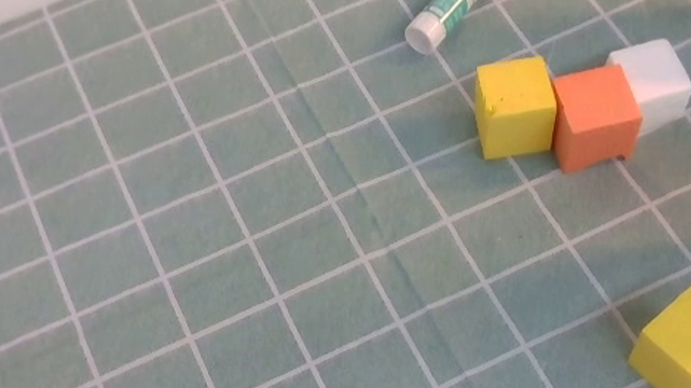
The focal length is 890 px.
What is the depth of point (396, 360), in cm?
42.4
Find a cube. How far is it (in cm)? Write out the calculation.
Position in the image: (659, 81)
Edge pixels: (636, 45), (672, 120)
Apparent size = √((672 − 636)² + (120 − 45)²) = 83 px
True size ≈ 4.2 cm
Distance from the camera = focal length × true size / apparent size = 890 × 4.2 / 83 = 45.0 cm
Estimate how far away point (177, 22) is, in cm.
52.7
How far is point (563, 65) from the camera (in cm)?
49.8
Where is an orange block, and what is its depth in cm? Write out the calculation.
Position in the image: (597, 108)
Edge pixels: (582, 71), (605, 160)
Apparent size = √((605 − 582)² + (160 − 71)²) = 92 px
True size ≈ 4.5 cm
Distance from the camera = focal length × true size / apparent size = 890 × 4.5 / 92 = 43.5 cm
